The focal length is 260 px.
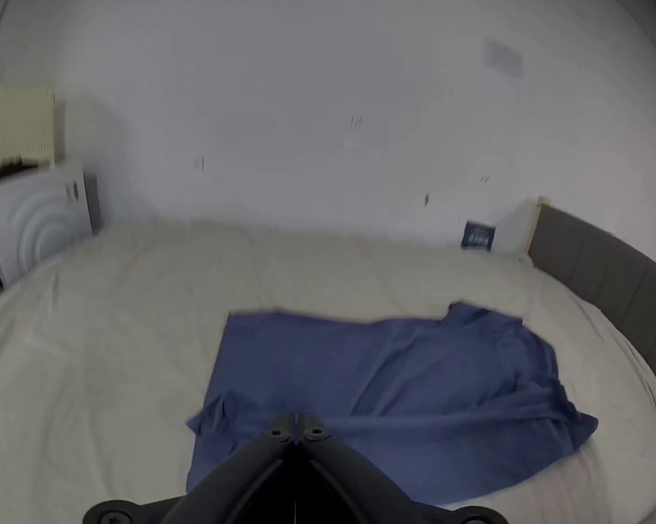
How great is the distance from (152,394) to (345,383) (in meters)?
0.272

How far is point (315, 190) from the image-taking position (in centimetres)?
109.0

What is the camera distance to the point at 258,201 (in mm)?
1098

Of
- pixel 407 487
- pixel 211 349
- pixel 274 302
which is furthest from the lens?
pixel 274 302

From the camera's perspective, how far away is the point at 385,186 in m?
1.089

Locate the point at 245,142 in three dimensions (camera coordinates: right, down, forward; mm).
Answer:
(-328, -504, 1003)

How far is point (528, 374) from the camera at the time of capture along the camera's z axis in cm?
38.2

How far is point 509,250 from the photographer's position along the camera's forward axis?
1200 mm

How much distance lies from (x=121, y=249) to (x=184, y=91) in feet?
2.423

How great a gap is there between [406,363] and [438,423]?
11.3 centimetres

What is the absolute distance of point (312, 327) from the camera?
44.7cm

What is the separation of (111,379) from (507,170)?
1.538 m

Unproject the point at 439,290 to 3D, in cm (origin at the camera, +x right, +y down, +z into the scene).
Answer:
(29.7, 7.0, 66.5)

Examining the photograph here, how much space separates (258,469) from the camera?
0.058m

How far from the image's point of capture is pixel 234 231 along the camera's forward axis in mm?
917

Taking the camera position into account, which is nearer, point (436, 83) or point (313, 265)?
point (313, 265)

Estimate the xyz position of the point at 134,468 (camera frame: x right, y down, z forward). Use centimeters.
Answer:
(-20.8, 22.2, 17.2)

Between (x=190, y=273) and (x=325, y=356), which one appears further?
(x=190, y=273)

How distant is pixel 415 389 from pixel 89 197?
1.674 meters

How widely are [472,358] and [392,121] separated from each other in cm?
93.5

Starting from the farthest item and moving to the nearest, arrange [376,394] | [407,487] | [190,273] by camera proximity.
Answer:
[190,273]
[376,394]
[407,487]

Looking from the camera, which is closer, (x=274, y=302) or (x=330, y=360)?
(x=330, y=360)

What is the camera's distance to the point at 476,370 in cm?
39.3
